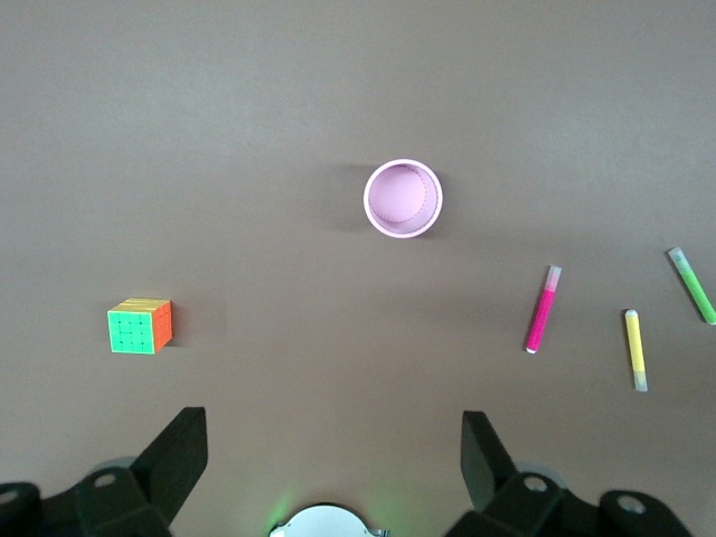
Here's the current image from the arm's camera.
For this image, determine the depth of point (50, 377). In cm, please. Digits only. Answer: 66.0
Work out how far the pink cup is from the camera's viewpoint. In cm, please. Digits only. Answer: 58.7
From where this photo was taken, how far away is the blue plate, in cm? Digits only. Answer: not found
